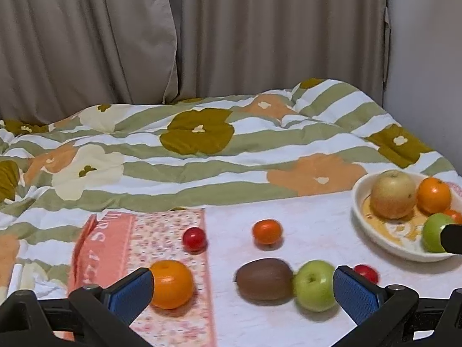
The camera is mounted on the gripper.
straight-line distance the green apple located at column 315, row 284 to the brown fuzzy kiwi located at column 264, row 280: 56 millimeters
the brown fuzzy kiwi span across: 63 millimeters
